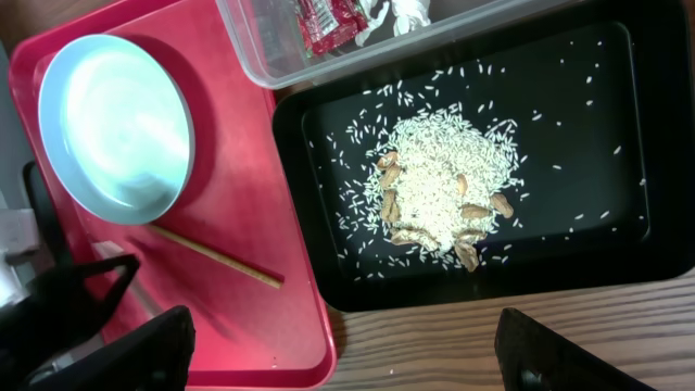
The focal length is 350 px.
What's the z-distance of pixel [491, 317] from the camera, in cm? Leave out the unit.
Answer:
30.9
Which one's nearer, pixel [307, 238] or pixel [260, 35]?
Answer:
pixel [260, 35]
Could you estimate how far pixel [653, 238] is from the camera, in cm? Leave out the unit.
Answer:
25.9
